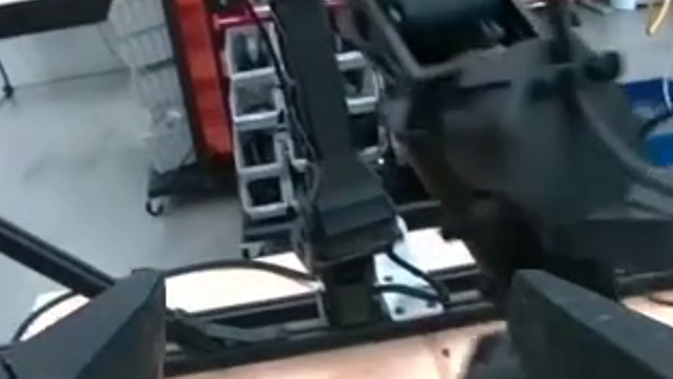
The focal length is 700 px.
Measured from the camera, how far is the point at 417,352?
645mm

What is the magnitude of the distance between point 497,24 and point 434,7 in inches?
1.35

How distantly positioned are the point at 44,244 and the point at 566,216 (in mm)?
449

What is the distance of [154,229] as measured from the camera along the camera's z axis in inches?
103.32

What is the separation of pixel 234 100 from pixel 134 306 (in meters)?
2.44

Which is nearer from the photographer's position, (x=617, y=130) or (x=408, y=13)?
(x=617, y=130)

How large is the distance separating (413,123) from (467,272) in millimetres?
392

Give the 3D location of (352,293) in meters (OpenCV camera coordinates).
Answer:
(0.013, 0.097, 0.651)

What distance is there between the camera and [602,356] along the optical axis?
0.09 meters

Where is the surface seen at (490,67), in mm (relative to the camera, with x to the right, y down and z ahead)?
(65, -52, 305)

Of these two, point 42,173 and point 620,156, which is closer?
point 620,156

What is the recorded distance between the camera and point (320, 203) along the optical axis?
59.8 cm

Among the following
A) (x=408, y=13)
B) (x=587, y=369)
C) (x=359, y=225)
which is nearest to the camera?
(x=587, y=369)

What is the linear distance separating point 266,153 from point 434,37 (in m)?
2.19

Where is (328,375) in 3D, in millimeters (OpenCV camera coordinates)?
(-8, 167, 630)

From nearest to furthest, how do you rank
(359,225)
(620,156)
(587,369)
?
(587,369), (620,156), (359,225)

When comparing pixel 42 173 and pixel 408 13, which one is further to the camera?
pixel 42 173

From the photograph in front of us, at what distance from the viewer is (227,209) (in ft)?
8.83

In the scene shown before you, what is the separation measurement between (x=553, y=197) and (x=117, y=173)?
3.07 m

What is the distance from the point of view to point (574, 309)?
0.09 meters

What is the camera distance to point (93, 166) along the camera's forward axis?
3.26 metres

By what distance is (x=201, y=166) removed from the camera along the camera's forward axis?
2.80 meters

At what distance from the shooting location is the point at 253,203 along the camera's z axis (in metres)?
2.50
